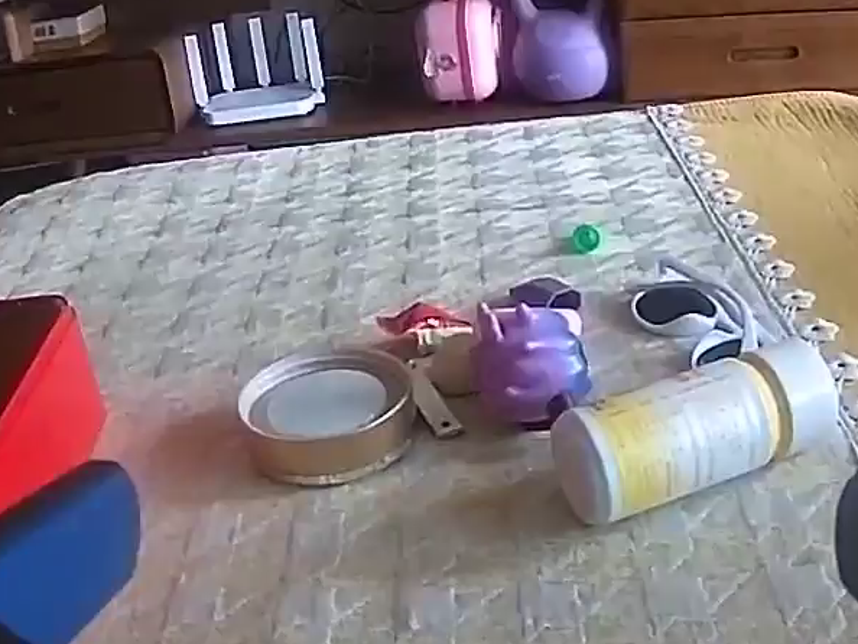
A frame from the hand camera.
How far should the jaws open to grab the purple toy at (x=527, y=348)? Give it in mm. Just the number. Answer: 46
depth from camera for the purple toy at (x=527, y=348)
Give it in mm. Just the number. Answer: 433
